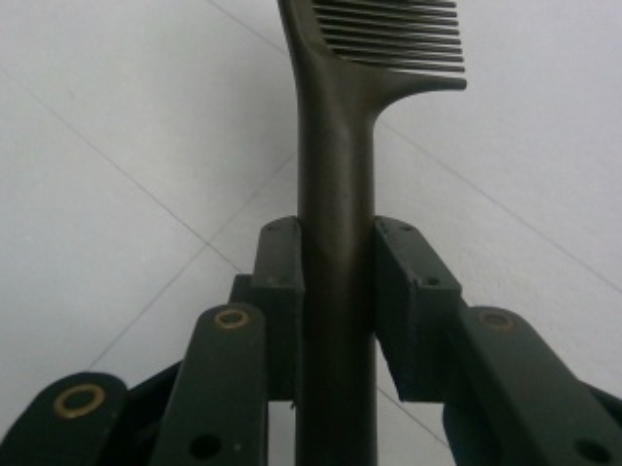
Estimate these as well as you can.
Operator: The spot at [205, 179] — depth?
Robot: Roughly 7.0 inches.
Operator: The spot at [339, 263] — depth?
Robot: Roughly 3.6 inches.
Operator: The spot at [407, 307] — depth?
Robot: Roughly 3.0 inches.
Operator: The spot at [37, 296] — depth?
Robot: Roughly 6.2 inches.
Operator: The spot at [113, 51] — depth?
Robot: Roughly 7.6 inches.
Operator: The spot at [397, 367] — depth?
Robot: Roughly 3.1 inches.
